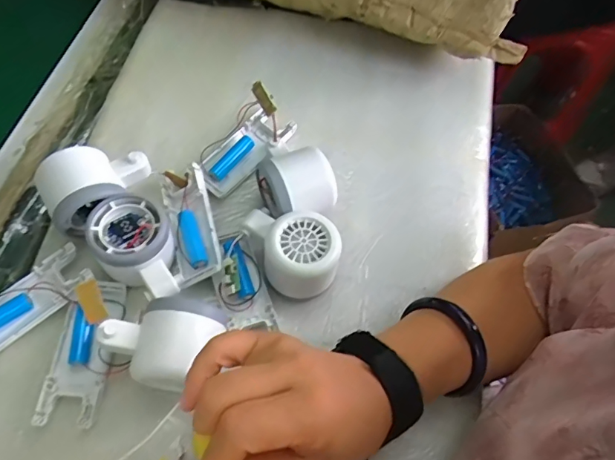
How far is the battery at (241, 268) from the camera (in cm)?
38.7
